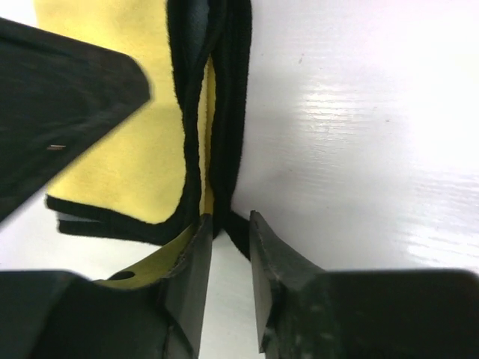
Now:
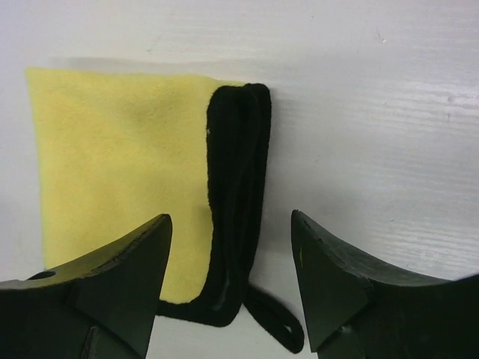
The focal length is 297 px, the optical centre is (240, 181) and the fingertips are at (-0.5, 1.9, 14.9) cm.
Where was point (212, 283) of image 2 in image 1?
[186, 201]
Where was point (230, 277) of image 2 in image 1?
[206, 191]
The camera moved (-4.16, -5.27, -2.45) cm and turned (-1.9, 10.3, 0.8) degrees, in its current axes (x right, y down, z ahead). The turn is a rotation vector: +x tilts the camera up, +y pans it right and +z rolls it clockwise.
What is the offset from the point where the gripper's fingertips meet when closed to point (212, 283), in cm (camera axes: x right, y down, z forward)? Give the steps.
Match in image 1: (186, 201)
Lens distortion: small
Corrected for the turn = (186, 201) rotated by (1.9, -10.3, -0.8) degrees = (129, 193)
Disparity in y = 193 − 283 = -90 px
Pixels from centre = 193 − 181 = 12 px
Depth = (focal length × move down − pixels from centre × move ahead) ÷ disparity = (297 × (-5.27) − 12 × (-2.45)) ÷ (-90) = (-1565.19 − (-29.4)) ÷ (-90) = -1535.79 ÷ (-90) = 17.1 cm
Right of the camera = (x − centre x) × depth ÷ focal length = (212 − 240) × 17.1 ÷ 297 = -1.6 cm
Down from the camera = (y − centre y) × depth ÷ focal length = (283 − 181) × 17.1 ÷ 297 = 5.9 cm
From the fingertips = (right, down, depth) − fingertips = (-1.6, 5.9, 17.1) − (-0.5, 1.9, 14.9) = (-1.1, 4.0, 2.2) cm
If I closed now, would that point be between the fingertips? no
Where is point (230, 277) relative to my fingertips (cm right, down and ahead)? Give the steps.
Match in image 1: (206, 191)
Lens distortion: small
Corrected for the turn = (206, 191) rotated by (1.9, -10.3, -0.8) degrees = (150, 182)
Disparity in y = 182 − 277 = -95 px
Pixels from centre = 182 − 181 = 1 px
Depth = (focal length × move down − pixels from centre × move ahead) ÷ disparity = (297 × (-5.27) − 1 × (-2.45)) ÷ (-95) = (-1565.19 − (-2.45)) ÷ (-95) = -1562.74 ÷ (-95) = 16.4 cm
Right of the camera = (x − centre x) × depth ÷ focal length = (230 − 240) × 16.4 ÷ 297 = -0.6 cm
Down from the camera = (y − centre y) × depth ÷ focal length = (277 − 181) × 16.4 ÷ 297 = 5.3 cm
From the fingertips = (right, down, depth) − fingertips = (-0.6, 5.3, 16.4) − (-0.5, 1.9, 14.9) = (-0.1, 3.4, 1.5) cm
If I closed now, would that point be between the fingertips? no
